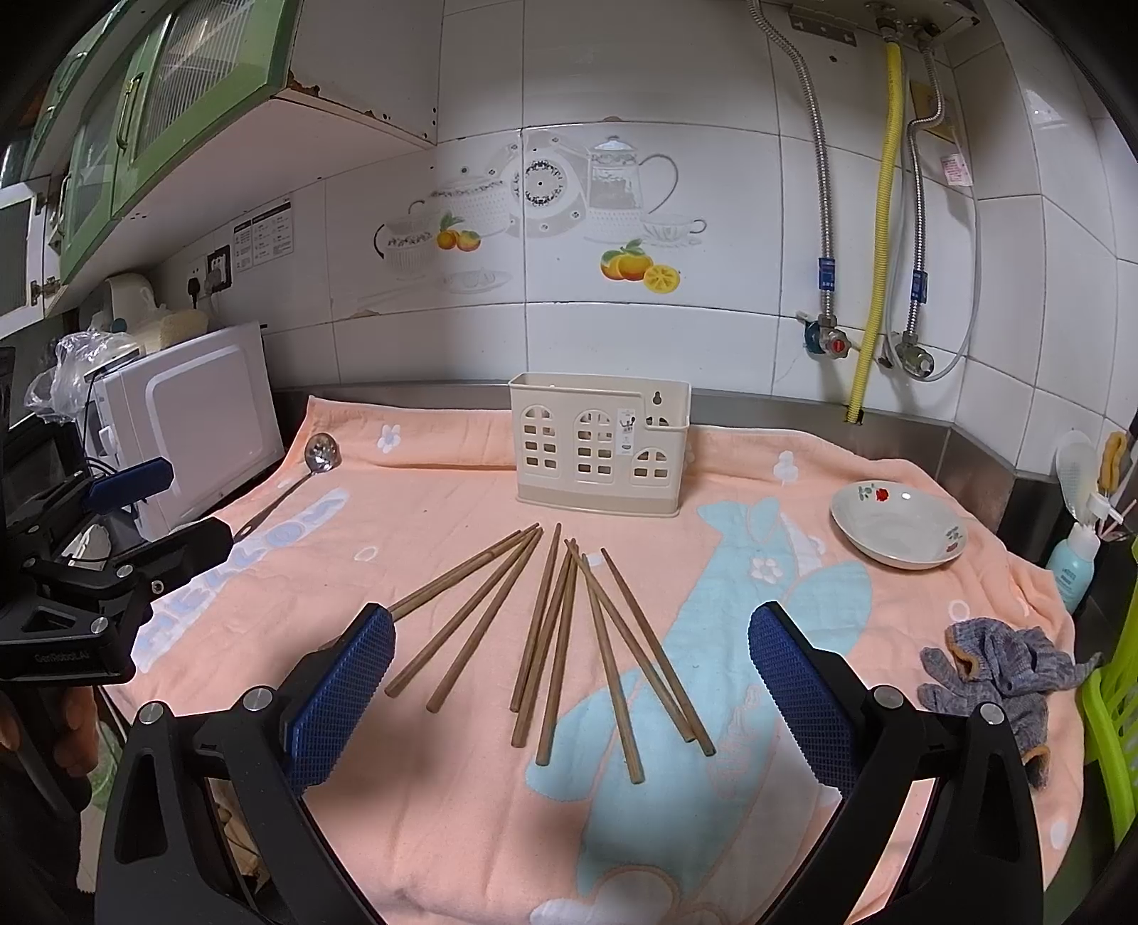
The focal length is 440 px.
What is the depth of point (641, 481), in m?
0.473
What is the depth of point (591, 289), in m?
0.518
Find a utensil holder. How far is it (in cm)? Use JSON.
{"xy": [599, 444], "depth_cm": 46.1}
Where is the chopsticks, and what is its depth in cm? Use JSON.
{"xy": [561, 632], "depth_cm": 32.8}
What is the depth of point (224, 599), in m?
0.338
